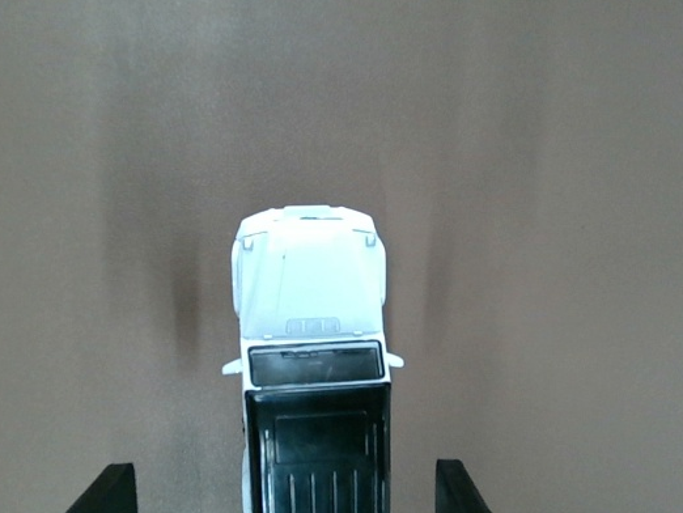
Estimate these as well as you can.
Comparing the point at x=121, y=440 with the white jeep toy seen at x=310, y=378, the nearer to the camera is the white jeep toy seen at x=310, y=378.
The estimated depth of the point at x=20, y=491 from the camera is 18 cm.
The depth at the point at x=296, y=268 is 16 cm.
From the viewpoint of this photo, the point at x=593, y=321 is 21 cm away.
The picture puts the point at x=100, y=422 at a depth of 19 cm.
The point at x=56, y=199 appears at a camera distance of 18 cm.
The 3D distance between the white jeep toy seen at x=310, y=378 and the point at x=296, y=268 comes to 3 cm.
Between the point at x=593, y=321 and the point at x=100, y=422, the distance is 20 cm.
